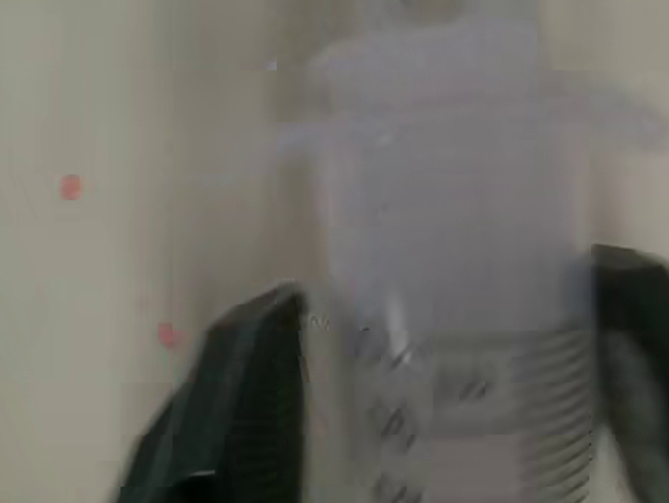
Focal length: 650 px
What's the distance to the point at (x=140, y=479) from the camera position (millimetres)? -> 66 mm
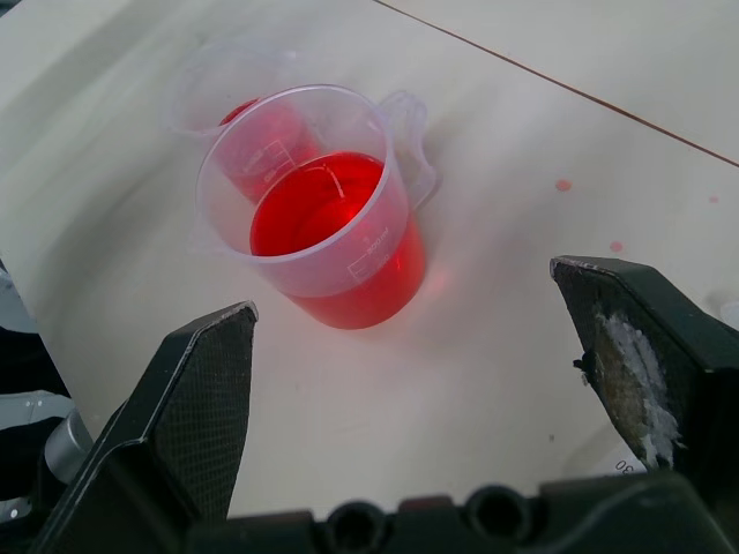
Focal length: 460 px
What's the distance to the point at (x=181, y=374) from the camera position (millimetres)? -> 68 mm
